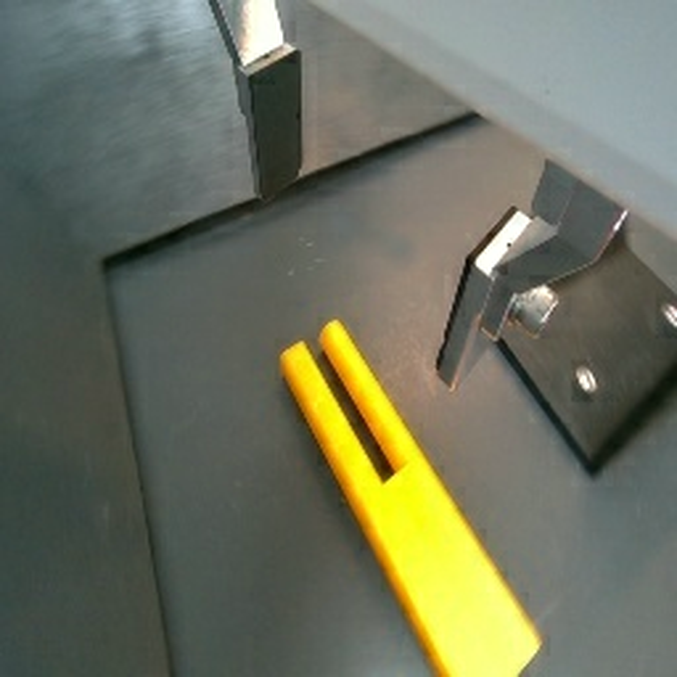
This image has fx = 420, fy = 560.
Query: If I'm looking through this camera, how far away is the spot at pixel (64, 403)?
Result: 19.0 cm
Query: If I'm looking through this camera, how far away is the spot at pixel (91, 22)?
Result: 25.6 cm
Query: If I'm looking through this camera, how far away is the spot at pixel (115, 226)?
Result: 26.7 cm
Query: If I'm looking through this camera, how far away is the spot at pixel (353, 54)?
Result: 31.5 cm
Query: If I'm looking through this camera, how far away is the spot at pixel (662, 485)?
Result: 21.1 cm
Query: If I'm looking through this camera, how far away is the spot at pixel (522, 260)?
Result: 9.9 cm
